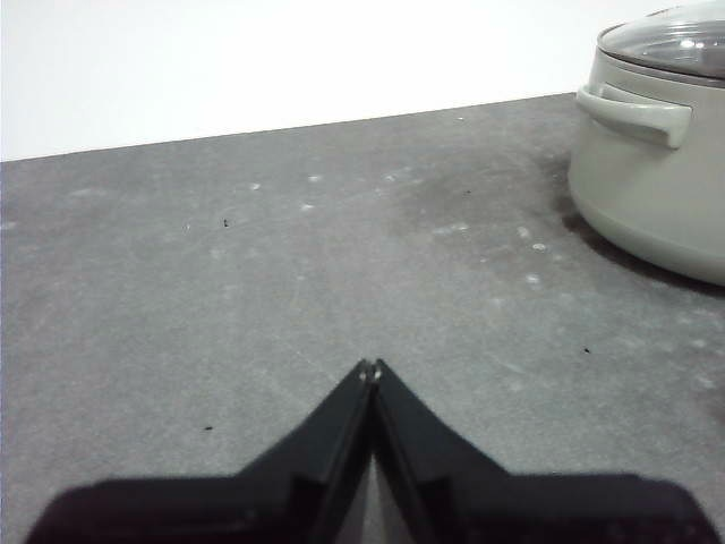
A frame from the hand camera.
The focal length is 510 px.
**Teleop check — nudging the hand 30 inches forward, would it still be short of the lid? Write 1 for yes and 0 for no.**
0

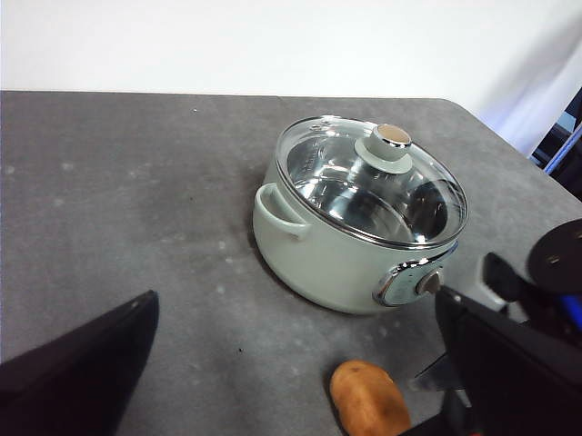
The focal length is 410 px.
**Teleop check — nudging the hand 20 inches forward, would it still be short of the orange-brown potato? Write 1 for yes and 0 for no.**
0

